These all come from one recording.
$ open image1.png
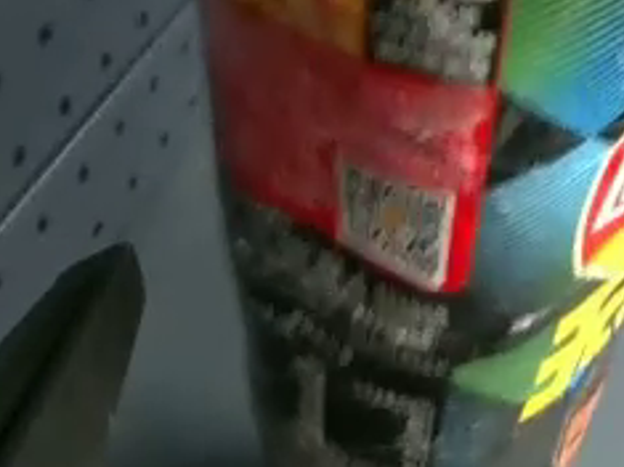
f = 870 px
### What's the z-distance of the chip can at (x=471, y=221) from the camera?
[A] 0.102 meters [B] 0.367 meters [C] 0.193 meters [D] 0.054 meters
A

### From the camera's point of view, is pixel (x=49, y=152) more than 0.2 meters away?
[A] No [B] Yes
B

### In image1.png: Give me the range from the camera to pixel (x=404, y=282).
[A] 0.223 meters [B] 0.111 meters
B

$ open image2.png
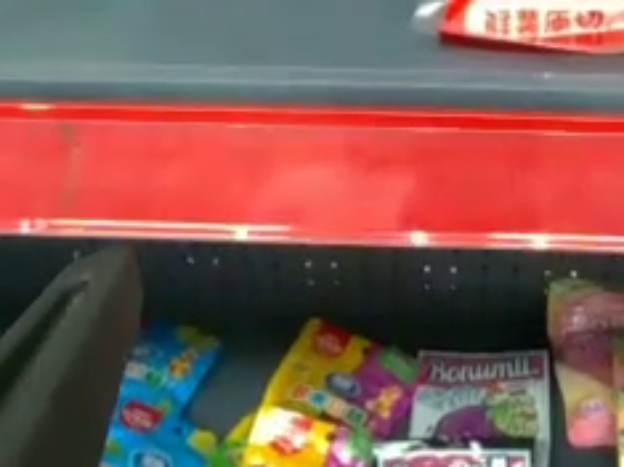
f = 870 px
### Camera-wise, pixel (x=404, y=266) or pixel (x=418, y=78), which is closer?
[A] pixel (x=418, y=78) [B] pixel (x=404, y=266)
A

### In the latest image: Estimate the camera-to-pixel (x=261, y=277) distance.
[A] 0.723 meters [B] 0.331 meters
A

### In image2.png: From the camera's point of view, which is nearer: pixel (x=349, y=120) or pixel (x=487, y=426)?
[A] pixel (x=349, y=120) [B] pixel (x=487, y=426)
A

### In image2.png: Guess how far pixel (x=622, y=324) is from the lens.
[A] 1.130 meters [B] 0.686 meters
B

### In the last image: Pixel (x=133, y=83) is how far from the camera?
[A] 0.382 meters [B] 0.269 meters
B

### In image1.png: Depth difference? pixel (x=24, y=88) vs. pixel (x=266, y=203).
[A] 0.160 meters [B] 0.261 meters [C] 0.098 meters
A

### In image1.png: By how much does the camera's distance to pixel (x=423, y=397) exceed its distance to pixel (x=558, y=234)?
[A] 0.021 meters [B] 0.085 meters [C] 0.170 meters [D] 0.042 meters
A

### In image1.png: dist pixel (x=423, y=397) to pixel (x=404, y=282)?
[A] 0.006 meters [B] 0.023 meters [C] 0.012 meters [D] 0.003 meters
B

